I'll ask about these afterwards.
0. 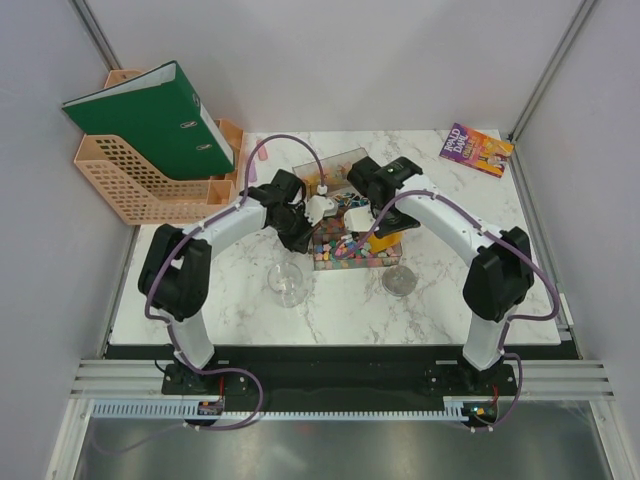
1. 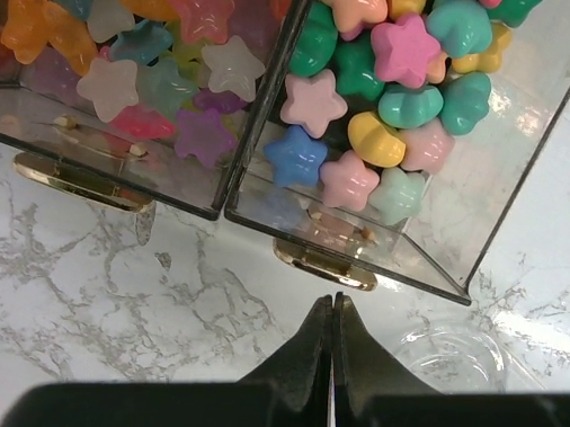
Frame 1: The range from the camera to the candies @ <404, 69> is fifteen centimetres.
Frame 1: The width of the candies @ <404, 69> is two centimetres.
